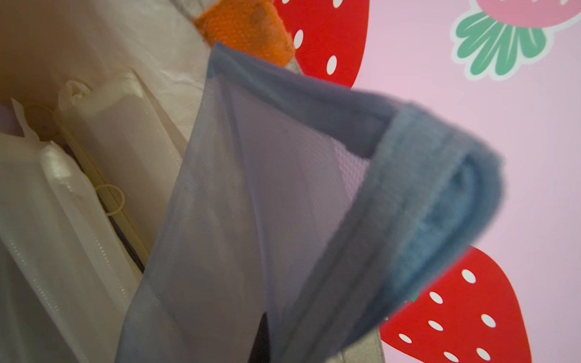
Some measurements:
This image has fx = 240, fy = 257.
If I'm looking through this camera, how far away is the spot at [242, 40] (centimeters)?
roughly 10.9 centimeters
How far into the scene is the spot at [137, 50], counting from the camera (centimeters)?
roughly 10.7 centimeters
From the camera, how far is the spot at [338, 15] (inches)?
roughly 8.9 inches
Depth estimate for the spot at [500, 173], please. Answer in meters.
roughly 0.198 meters
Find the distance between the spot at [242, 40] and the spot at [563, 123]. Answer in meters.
roughly 0.230 meters
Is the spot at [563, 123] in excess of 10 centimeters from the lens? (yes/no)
yes
